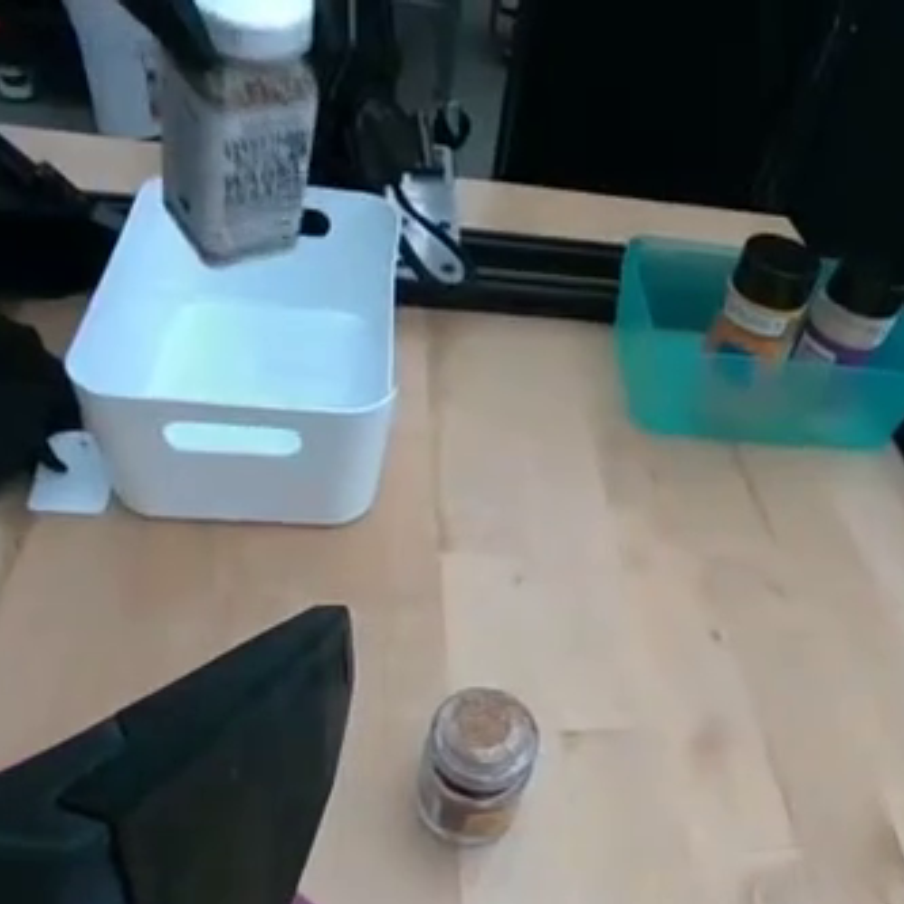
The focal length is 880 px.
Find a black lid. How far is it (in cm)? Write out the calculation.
Pixel: (775, 270)
Opposite edges: (739, 258), (813, 285)
Size in the image = sqrt((813 - 739)^2 + (285 - 258)^2) = 79 px
Actual size ≈ 4.3 cm
Distance from the camera = focal length * actual size / size in the image = 880 * 4.3 / 79 = 47.9 cm
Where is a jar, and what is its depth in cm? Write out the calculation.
Pixel: (479, 750)
Opposite edges: (425, 752), (527, 781)
Size in the image = sqrt((527 - 425)^2 + (781 - 752)^2) = 106 px
Actual size ≈ 3.7 cm
Distance from the camera = focal length * actual size / size in the image = 880 * 3.7 / 106 = 30.7 cm
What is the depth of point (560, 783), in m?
0.363
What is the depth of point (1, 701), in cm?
34.2
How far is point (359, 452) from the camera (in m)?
0.401
